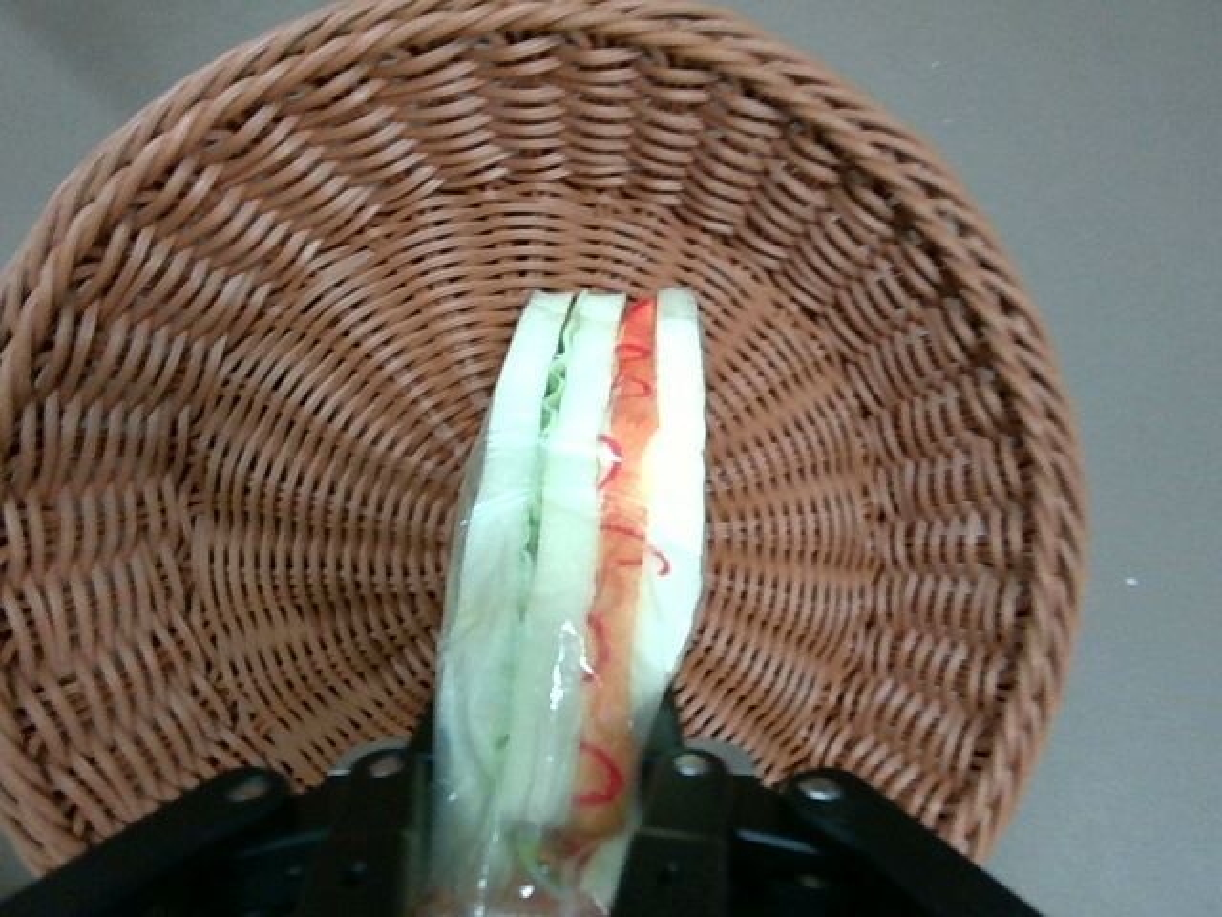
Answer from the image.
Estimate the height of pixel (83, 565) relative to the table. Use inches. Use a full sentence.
Measured up from the table, pixel (83, 565) is at 1.4 inches.
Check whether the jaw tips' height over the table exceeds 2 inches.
yes
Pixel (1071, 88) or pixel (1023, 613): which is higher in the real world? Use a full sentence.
The one that's higher is pixel (1023, 613).
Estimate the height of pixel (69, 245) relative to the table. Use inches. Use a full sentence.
Measured up from the table, pixel (69, 245) is at 2.1 inches.
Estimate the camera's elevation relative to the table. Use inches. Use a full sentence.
The lens's height over the table is 9.7 inches.
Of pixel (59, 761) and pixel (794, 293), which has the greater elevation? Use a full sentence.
The one that's higher is pixel (59, 761).
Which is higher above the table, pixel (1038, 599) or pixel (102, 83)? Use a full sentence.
The one that's higher is pixel (1038, 599).
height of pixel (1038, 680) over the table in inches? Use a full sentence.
Pixel (1038, 680) is 2.3 inches above the table.
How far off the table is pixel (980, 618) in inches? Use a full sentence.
Measured up from the table, pixel (980, 618) is at 1.7 inches.
